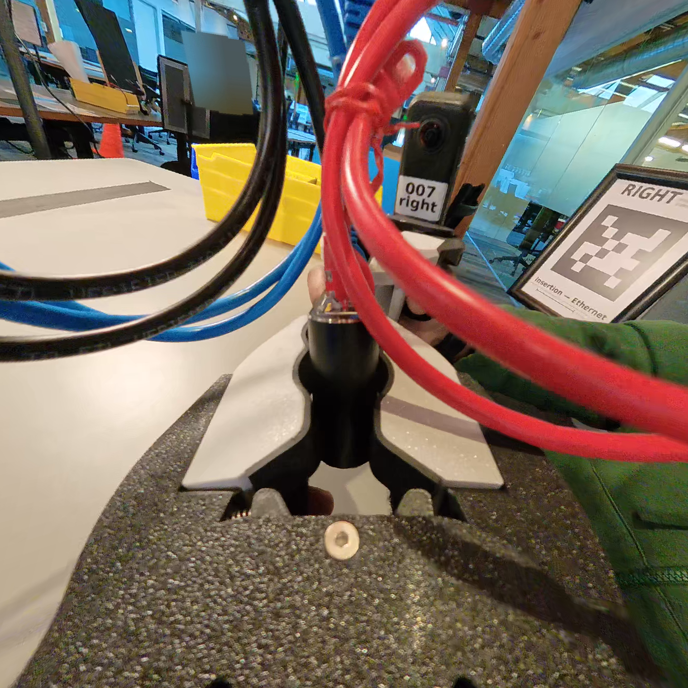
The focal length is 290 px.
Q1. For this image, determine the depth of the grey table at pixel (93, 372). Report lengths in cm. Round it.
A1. I'd say 20 centimetres.

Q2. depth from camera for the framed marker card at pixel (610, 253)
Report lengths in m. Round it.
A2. Maybe 0.56 metres.

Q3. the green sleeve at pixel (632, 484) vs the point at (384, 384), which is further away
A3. The green sleeve at pixel (632, 484) is further.

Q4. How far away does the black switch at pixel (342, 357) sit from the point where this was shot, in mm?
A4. 86 millimetres or so.

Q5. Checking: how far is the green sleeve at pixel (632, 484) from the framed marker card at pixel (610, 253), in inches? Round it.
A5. About 20 inches, straight-line.

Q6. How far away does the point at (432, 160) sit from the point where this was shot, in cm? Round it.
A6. Close to 22 centimetres.

